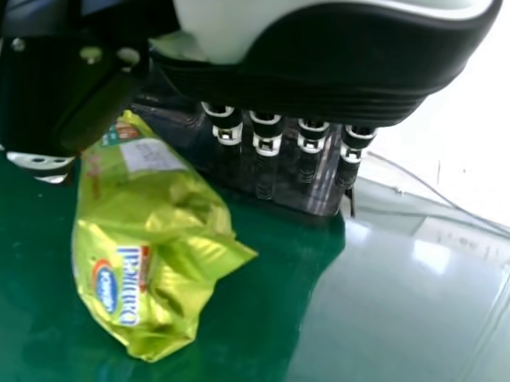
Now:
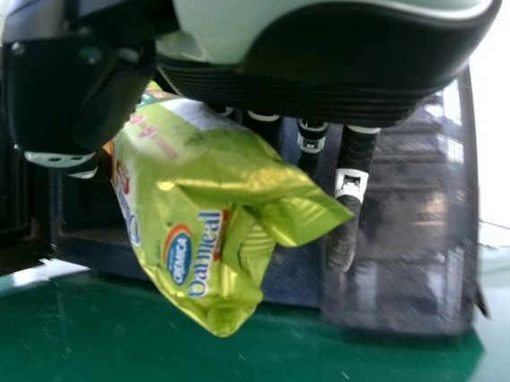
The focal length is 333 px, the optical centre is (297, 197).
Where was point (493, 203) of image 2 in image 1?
[411, 153]
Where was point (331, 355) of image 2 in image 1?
hidden
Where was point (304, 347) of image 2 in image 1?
hidden
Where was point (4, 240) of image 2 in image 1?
out of view
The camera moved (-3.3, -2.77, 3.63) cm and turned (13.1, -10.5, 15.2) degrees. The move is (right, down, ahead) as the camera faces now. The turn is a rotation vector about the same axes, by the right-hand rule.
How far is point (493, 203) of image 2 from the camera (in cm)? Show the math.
Match in image 1: (411, 153)
Lens distortion: too large to triangulate
Depth by eye ≈ 50.8 cm
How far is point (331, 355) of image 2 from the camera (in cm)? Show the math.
Match in image 1: hidden, so can't triangulate
Depth by eye ≈ 17.8 cm
